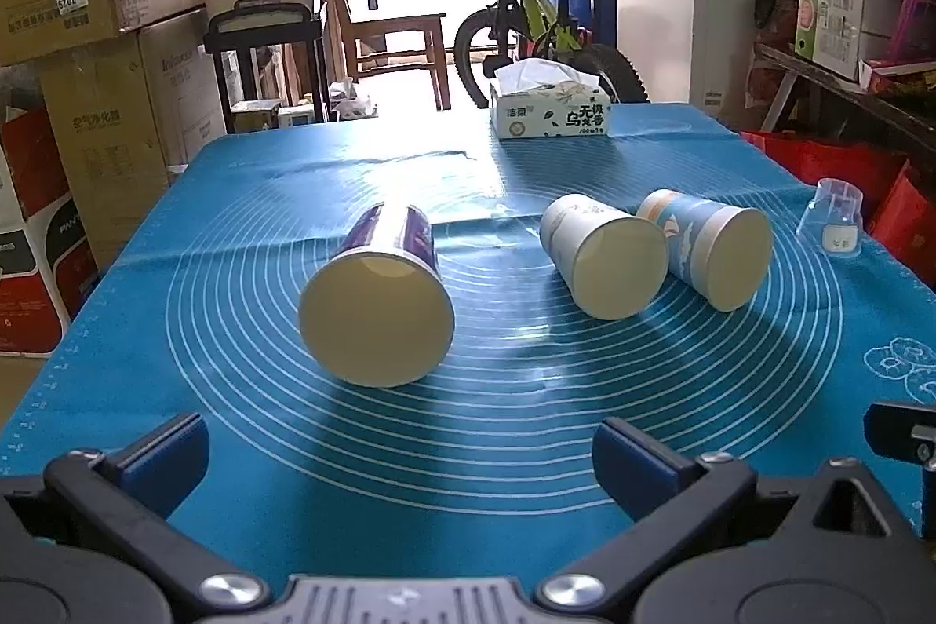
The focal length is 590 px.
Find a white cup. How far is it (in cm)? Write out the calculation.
Location: (610, 254)
Edge pixels: (579, 306), (618, 210)
Size in the image = √((618 − 579)² + (306 − 210)²) = 104 px
Actual size ≈ 6.3 cm
Distance = focal length × actual size / size in the image = 590 × 6.3 / 104 = 35.7 cm
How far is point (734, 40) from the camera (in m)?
1.350
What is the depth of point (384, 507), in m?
0.256
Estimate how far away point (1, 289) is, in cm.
102.9
